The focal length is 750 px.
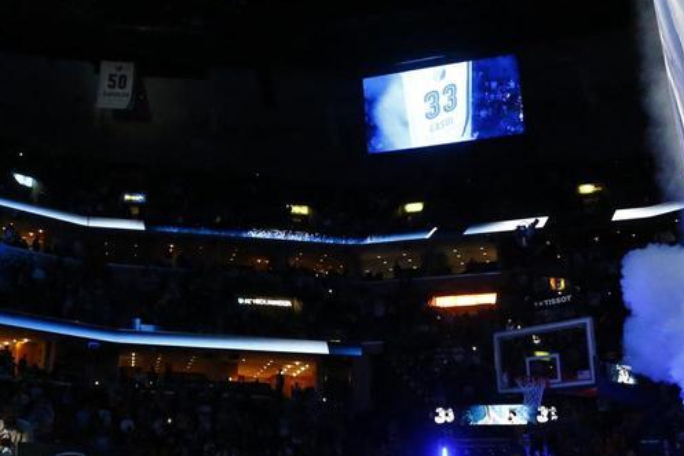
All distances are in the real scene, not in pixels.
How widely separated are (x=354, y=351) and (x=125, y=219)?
415 inches

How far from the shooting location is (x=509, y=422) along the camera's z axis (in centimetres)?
1957

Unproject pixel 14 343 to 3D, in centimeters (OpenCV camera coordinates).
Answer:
(-1374, 485, 2980)

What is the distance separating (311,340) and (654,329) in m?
13.1

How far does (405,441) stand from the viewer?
23794 millimetres

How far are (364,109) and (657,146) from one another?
47.0ft

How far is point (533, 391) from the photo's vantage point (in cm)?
1892

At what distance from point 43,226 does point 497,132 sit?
20.0m

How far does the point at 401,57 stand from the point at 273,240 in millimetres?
11372

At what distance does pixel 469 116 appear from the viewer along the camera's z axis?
18.0 m

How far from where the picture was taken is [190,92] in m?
29.2

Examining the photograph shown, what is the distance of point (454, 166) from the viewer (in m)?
32.6

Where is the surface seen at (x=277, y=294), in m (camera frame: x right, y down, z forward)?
(-2.84, 2.76, 31.33)

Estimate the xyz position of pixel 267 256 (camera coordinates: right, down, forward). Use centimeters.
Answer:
(-358, 134, 3464)

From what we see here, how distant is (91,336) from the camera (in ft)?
88.5

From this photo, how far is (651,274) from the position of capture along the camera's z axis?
20.5 m

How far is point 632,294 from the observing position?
825 inches
